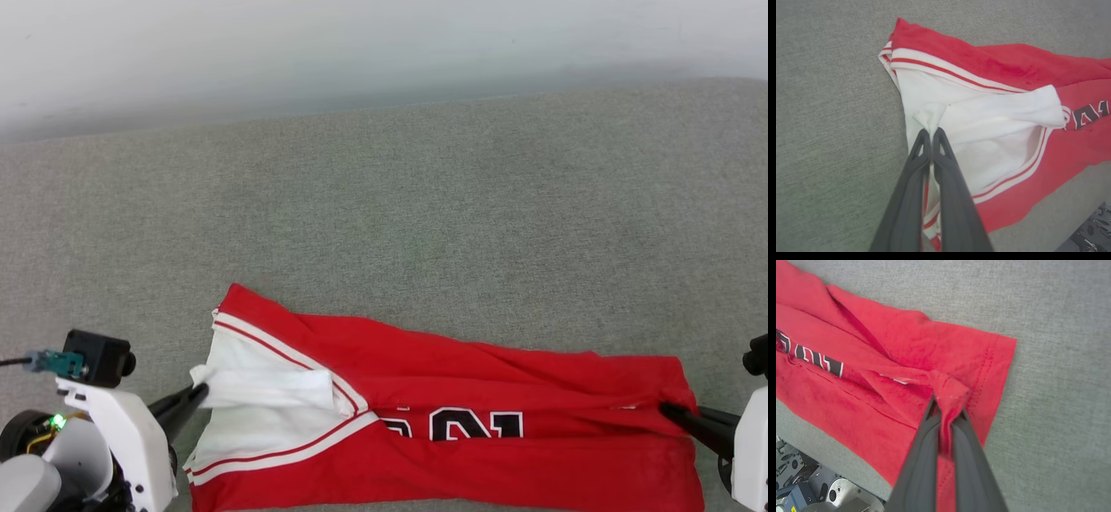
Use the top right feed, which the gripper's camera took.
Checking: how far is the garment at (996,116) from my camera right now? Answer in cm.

15.7

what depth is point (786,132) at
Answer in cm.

12.5

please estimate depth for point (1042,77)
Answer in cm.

19.7

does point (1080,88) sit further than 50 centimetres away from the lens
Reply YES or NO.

NO

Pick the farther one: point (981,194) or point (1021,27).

point (1021,27)

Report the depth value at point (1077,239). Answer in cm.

53.2

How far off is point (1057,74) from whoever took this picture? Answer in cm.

20.6

